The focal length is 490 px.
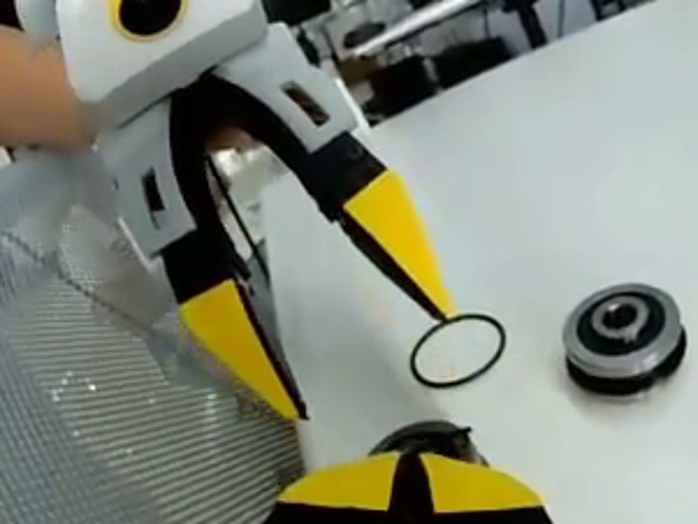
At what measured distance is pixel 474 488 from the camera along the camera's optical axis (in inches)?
3.50

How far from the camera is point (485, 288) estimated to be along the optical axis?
226mm

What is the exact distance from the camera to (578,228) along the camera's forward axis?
0.745ft

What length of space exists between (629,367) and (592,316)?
26mm

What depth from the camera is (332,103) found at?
16.0 cm

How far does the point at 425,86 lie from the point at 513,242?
293.9 cm

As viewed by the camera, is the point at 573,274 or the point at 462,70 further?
the point at 462,70

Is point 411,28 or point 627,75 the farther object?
point 411,28

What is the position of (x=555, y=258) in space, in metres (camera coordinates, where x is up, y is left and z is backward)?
(0.000, -0.097, -0.217)

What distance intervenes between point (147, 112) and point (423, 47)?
3031 millimetres

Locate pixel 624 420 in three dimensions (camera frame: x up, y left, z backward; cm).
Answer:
(-5.3, -8.5, -13.2)

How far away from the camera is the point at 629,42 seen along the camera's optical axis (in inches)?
17.84

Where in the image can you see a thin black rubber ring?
[457,351]

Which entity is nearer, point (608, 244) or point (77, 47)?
point (77, 47)

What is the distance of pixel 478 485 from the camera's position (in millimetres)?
90

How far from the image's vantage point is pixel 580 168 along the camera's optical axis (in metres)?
0.28

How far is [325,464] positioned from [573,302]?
4.73 inches

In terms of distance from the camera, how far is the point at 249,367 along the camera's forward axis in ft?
0.50
